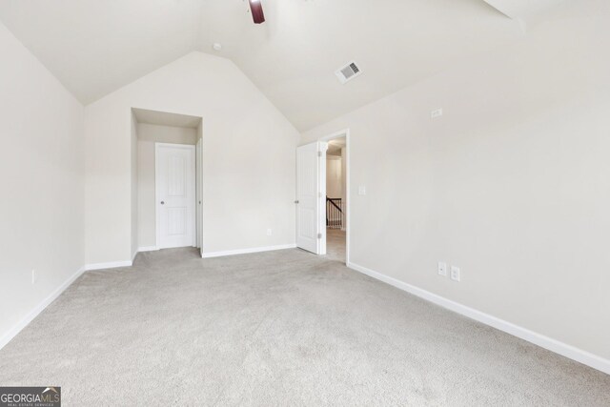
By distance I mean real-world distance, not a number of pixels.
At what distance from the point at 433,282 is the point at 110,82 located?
475 centimetres

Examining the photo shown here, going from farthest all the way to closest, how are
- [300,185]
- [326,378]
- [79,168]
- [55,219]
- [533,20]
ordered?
[300,185] → [79,168] → [55,219] → [533,20] → [326,378]

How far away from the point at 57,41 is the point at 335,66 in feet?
9.21

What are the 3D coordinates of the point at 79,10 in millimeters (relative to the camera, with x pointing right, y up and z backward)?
(-1906, 1636, -2199)

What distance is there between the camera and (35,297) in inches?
91.9

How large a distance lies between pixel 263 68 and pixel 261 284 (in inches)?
132

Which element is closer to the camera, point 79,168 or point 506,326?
point 506,326

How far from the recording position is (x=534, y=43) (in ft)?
6.36

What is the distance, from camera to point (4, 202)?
191 centimetres

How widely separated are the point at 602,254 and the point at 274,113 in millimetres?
4728

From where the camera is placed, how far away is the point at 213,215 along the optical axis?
4.58 meters

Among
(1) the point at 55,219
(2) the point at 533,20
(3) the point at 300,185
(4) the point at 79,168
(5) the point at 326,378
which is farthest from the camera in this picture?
(3) the point at 300,185

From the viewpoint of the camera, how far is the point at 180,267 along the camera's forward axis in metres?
3.92

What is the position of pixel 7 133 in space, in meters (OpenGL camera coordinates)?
(-2.22, 0.52, -1.94)

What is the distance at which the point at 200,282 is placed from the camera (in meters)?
3.26

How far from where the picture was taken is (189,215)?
18.0ft

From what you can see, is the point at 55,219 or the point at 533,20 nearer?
the point at 533,20

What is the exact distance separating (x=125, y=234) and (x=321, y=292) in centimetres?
315

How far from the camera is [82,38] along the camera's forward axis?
8.20 ft

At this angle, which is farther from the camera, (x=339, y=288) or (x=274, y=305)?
(x=339, y=288)

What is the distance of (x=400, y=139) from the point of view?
10.1 feet

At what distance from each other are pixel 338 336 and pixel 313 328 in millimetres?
235

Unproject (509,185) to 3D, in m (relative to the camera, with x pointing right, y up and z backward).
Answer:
(1.65, 0.15, -2.10)
